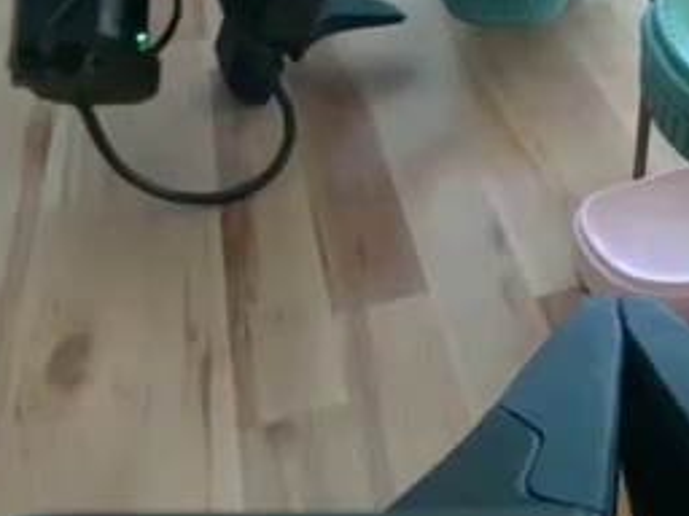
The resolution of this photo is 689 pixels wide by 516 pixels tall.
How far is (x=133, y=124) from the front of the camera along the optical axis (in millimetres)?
528

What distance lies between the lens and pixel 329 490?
0.34m

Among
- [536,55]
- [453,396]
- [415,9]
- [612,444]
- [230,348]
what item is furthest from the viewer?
[415,9]

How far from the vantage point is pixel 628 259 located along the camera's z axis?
1.160 feet

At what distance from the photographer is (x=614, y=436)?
69mm

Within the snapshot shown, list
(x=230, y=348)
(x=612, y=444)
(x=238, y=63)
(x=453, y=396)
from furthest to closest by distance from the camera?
1. (x=238, y=63)
2. (x=230, y=348)
3. (x=453, y=396)
4. (x=612, y=444)

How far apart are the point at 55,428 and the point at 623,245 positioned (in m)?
0.24

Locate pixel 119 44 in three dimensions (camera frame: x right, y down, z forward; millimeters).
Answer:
(-93, -92, 395)

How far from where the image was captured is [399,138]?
486 mm

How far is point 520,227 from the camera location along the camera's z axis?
419 millimetres

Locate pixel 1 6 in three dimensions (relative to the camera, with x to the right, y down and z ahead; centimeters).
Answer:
(-23.3, -17.7, 65.9)

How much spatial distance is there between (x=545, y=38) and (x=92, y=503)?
0.37m

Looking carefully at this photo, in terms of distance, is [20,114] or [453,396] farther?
[20,114]

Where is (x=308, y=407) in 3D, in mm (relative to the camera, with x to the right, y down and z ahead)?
(-12, 59, 364)

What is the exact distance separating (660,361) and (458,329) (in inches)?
11.80

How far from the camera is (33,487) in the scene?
358mm

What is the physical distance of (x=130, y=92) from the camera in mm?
411

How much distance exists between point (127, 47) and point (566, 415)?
0.36m

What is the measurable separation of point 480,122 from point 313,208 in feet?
0.36

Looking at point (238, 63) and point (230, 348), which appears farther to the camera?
point (238, 63)

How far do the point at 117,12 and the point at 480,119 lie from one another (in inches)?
7.81

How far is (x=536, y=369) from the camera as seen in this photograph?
3.21 inches

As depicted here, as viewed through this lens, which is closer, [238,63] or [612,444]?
[612,444]
